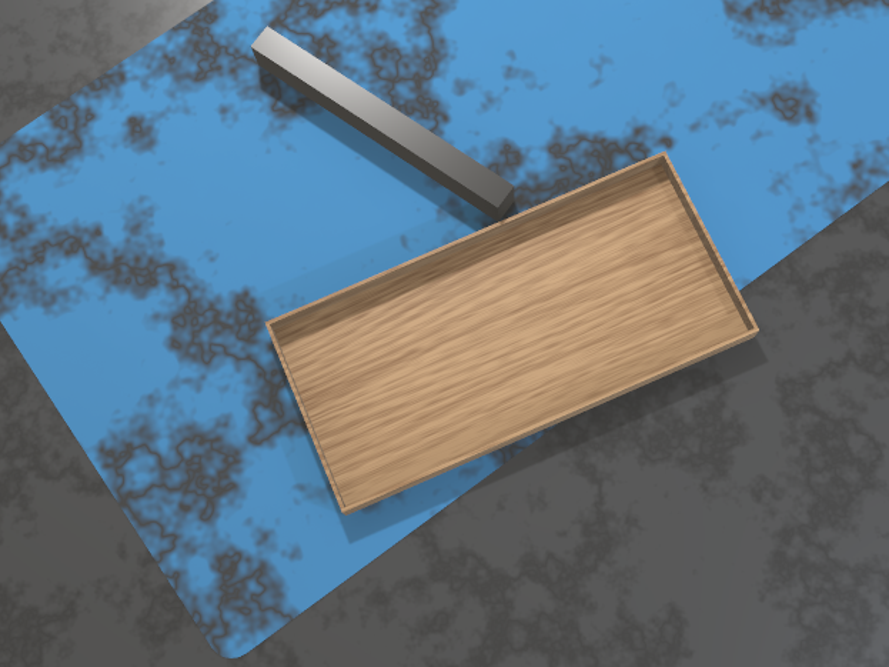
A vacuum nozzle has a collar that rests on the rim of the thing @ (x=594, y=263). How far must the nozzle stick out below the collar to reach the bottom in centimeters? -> 1.3 cm.
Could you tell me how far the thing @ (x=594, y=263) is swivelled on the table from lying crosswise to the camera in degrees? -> 23°.
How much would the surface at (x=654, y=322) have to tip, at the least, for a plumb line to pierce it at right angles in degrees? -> 0°.
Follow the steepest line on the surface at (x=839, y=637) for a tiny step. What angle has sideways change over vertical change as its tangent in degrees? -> 90°.
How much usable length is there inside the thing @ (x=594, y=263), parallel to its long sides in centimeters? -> 25.1 cm.
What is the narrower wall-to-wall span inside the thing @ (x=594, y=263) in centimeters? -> 11.5 cm.
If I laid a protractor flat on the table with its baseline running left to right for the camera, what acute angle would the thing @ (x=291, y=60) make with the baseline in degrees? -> 36°.
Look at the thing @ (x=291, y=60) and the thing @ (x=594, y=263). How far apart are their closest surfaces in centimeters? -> 0.5 cm.
